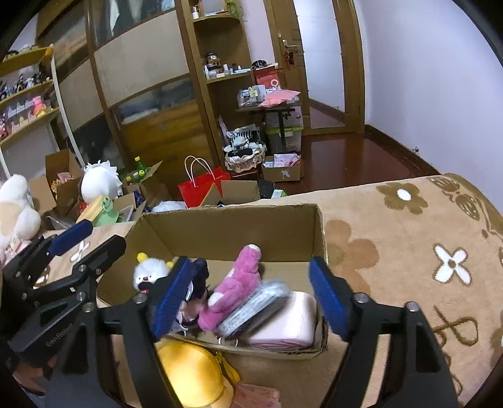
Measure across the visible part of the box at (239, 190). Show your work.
Physical size ≈ 21.3 cm
Endpoints: (206, 194), (258, 189)
Apparent size = √((258 − 206)² + (194 − 189)²) = 52 px
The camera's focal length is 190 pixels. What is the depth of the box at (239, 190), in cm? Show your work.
Depth = focal length × physical size ÷ apparent size = 190 × 21.3 ÷ 52 = 77.8 cm
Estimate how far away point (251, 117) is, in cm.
133.8
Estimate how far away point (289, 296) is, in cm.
16.0
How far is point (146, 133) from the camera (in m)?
1.170
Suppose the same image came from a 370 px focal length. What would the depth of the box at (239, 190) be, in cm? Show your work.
Depth = focal length × physical size ÷ apparent size = 370 × 21.3 ÷ 52 = 151.6 cm
